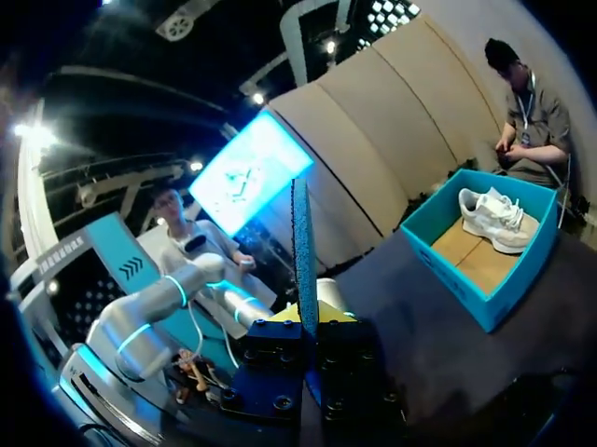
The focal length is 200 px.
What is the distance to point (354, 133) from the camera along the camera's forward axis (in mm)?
1836

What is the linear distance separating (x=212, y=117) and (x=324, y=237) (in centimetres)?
490.0

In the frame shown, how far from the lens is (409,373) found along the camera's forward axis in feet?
0.997

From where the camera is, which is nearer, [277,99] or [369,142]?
[277,99]

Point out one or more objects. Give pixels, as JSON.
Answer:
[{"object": "insole", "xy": [303, 252]}]

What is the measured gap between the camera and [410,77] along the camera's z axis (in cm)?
147.0

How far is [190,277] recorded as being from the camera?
50.3cm

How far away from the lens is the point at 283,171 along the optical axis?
163.3cm

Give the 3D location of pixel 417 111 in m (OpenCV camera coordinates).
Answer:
(1.169, -1.305, 1.662)

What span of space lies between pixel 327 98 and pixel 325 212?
4.028 feet

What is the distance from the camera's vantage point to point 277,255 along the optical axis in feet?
7.400

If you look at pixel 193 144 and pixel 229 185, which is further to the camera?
pixel 193 144

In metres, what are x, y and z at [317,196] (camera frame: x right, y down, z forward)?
(0.055, -0.303, 1.853)

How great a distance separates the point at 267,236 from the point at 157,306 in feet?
6.121

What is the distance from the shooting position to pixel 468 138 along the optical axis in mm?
1573

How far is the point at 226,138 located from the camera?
16.600 ft

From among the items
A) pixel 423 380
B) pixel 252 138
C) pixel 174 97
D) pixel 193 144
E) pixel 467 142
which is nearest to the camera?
pixel 423 380

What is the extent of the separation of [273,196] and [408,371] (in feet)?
5.254
